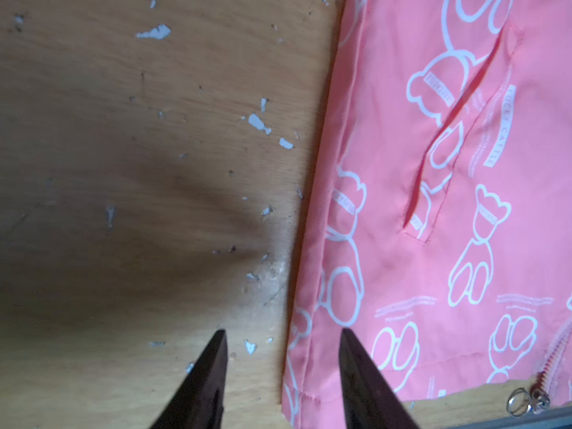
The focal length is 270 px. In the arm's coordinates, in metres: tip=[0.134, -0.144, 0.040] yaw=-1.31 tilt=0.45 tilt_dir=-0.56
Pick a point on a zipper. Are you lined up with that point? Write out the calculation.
Zipper: pixel (533, 399)
Going straight down, the gripper lands at: (250, 294)
Offset right in the picture ≈ 0.220 m
Offset up in the picture ≈ -0.120 m
Picture right, in the arm's axes = (cos(yaw), sin(yaw)) = (cos(-1.31), sin(-1.31)) = (0.258, -0.966)
Picture up, in the arm's axes = (-sin(yaw), cos(yaw)) = (0.966, 0.258)
Move = offset right × picture right + offset up × picture up = 0.220 × (0.258, -0.966) + (-0.120) × (0.966, 0.258) = (-0.059, -0.243) m
Goal = tip + move = (0.134, -0.144) + (-0.059, -0.243) = (0.075, -0.387) m
Length of the move = √((-0.059)² + (-0.243)²) = 0.250 m
Lined up (within 0.02 m)? 0.250 ≥ 0.02, so no
